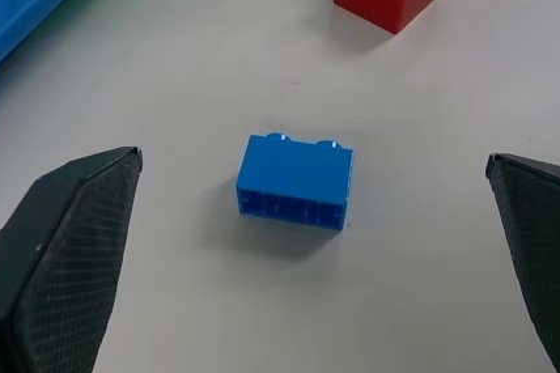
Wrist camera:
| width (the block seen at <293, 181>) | 31 mm. |
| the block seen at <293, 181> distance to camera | 147 mm. |
